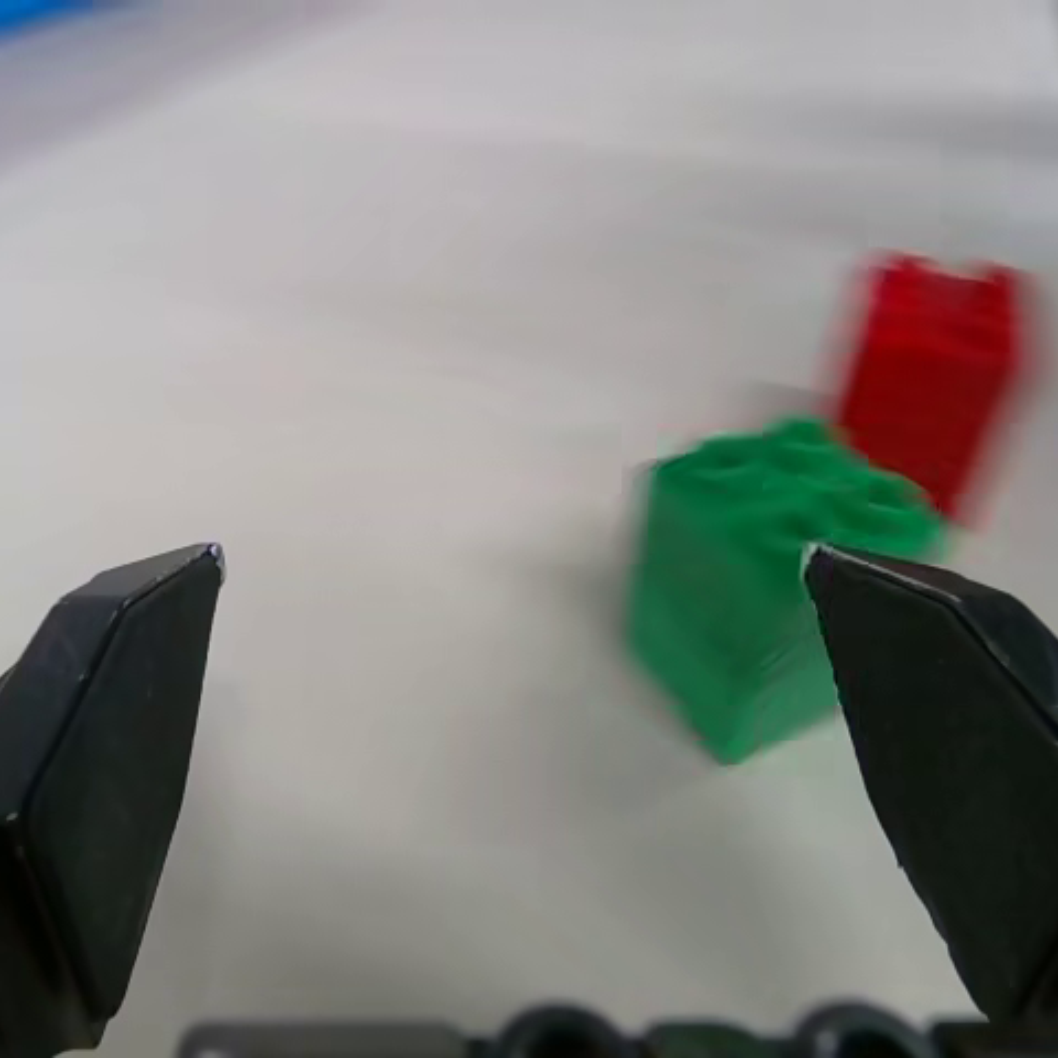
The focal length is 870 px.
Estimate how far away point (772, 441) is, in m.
0.13
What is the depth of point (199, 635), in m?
0.09
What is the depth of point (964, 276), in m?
0.17
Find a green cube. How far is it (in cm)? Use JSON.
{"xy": [726, 638], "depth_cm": 12.3}
